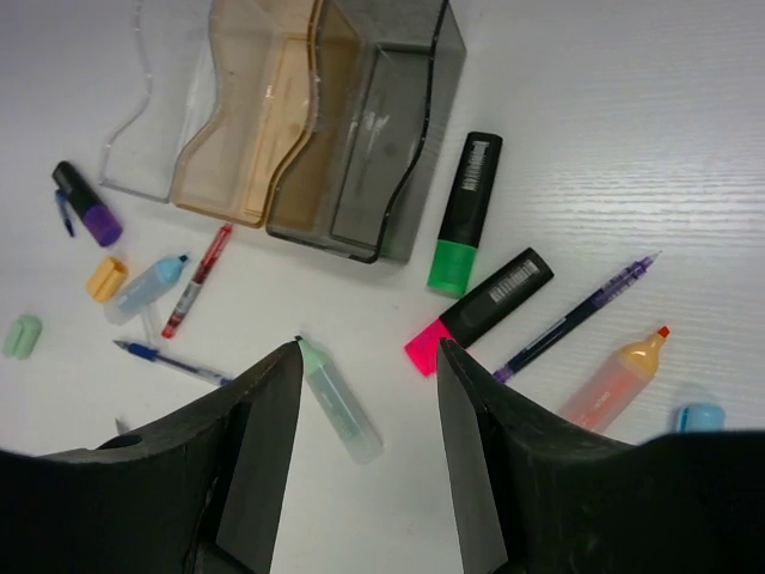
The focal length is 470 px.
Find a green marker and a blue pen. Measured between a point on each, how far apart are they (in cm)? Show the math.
Green marker: at (352, 425), depth ~ 33.0 cm
Blue pen: at (147, 353), depth ~ 41.1 cm
Gap across the image ~ 18.9 cm
Depth gap = 41.1 - 33.0 = 8.1 cm
Straight-line distance = sqrt(gap across the image**2 + depth gap**2) = sqrt(18.9**2 + 8.1**2) = 20.6 cm
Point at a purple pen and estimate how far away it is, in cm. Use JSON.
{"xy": [634, 272], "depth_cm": 27.0}
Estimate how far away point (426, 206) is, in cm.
32.6
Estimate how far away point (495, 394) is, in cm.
9.8
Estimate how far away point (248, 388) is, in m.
0.103
